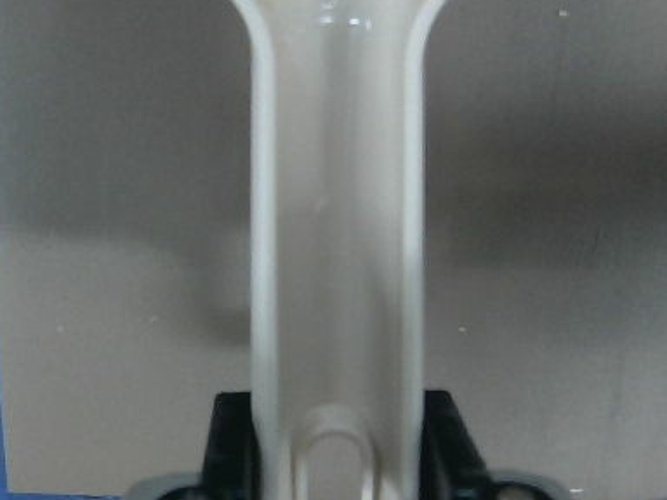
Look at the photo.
[INFO] which farther the point at (554, 193) or the point at (367, 0): point at (554, 193)
[INFO] estimated depth of the point at (6, 131) (millimetres): 214
[INFO] the point at (523, 2) depth value (millimetres): 213
[INFO] point-to-point distance the point at (6, 131)–the point at (554, 193) (millimetres): 151
[INFO] depth reading for the point at (195, 56) (millimetres): 211
[INFO] the point at (310, 327) distance from lens (millimetres): 150
[INFO] distance the point at (195, 56) to the point at (523, 2) (millimetres): 86
[INFO] the point at (660, 118) camera distance (millimetres): 224
